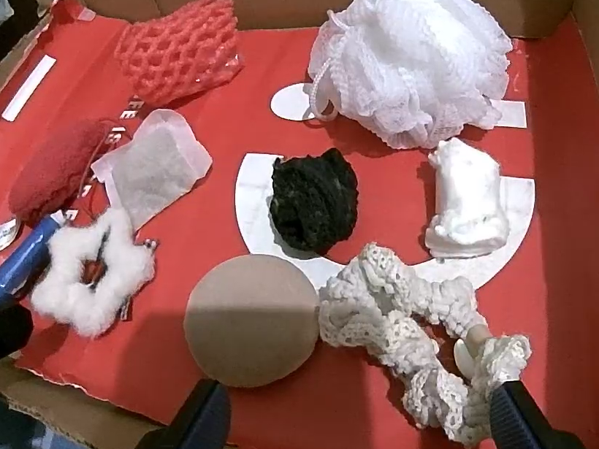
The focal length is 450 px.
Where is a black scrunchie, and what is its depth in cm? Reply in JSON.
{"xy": [314, 192], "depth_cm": 16.0}
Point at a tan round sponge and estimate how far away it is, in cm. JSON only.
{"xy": [249, 323], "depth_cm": 16.4}
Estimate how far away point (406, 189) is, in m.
0.196
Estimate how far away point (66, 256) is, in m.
0.178
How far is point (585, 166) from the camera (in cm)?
17.3
